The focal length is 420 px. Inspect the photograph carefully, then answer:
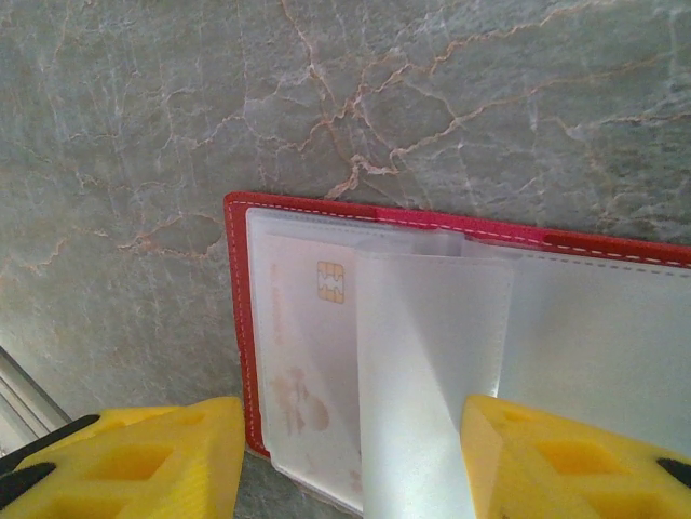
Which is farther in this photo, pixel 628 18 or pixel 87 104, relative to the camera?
pixel 87 104

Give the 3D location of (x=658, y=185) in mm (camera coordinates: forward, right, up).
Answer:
(78, 58, 13)

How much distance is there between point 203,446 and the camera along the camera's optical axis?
2.81 inches

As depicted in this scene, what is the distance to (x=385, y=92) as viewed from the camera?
105 mm

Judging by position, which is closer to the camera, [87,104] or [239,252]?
[239,252]

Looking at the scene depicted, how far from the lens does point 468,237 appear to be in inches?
4.00

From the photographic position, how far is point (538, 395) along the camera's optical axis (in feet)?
0.33

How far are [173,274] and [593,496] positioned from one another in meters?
0.17

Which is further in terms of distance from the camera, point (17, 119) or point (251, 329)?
point (17, 119)

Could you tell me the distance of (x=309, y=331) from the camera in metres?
0.13

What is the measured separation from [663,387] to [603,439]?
0.092 feet

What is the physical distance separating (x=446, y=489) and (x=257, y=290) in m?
0.08

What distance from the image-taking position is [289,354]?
13.4 cm

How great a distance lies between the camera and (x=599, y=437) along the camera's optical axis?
2.75 inches

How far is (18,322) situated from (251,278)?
31.9 centimetres

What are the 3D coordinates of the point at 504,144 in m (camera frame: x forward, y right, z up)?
(0.092, 0.034, 0.024)

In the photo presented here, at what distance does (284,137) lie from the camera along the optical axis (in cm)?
12.8
